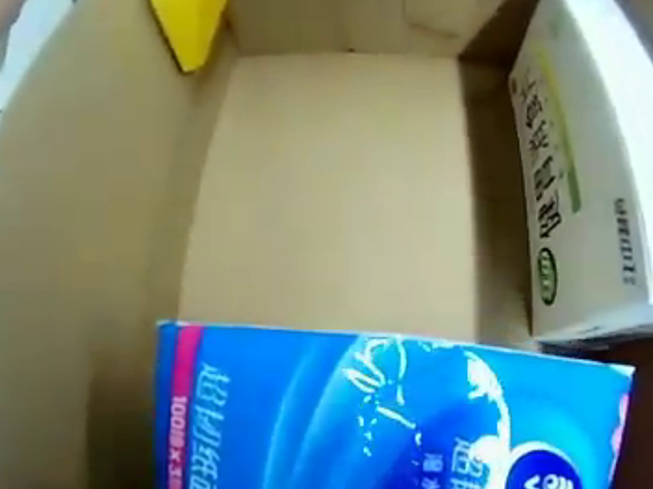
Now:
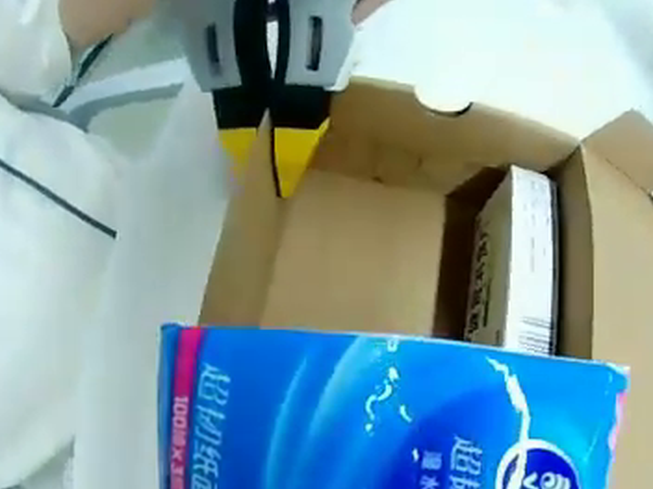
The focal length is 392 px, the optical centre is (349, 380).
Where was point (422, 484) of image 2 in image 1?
moved
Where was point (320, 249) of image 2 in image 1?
[268, 145]
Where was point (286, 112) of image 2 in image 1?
out of view
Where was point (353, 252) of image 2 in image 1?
[322, 140]
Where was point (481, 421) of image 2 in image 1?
moved
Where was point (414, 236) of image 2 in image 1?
[419, 108]
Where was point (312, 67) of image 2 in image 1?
out of view
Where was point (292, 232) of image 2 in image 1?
[224, 132]
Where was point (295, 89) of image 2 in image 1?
out of view
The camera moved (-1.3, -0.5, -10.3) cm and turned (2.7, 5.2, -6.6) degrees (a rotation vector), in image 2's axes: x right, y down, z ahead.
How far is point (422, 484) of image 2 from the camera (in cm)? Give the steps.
In image 1: it moved, so can't triangulate
Depth by eye ~ 5.7 cm
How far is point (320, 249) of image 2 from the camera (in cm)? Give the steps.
In image 1: (268, 145)
Lens distortion: too large to triangulate
Depth by eye ~ 22.9 cm
